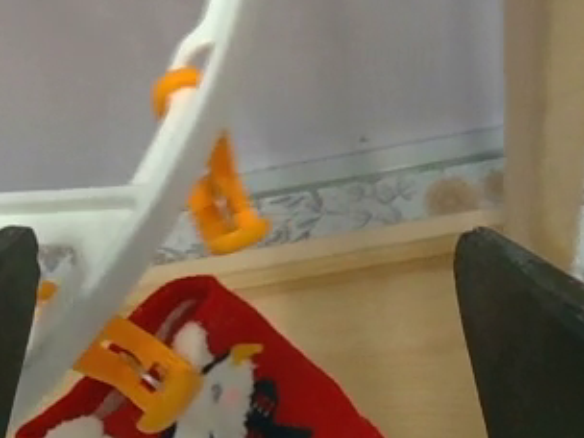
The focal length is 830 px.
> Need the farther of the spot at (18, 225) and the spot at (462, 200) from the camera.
the spot at (462, 200)
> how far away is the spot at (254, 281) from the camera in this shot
60.7 cm
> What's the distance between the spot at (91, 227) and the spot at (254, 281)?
45.7 cm
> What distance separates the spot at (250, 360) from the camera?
25.4 cm
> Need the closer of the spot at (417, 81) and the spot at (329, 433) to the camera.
the spot at (329, 433)
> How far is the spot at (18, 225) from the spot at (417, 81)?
49.7 cm
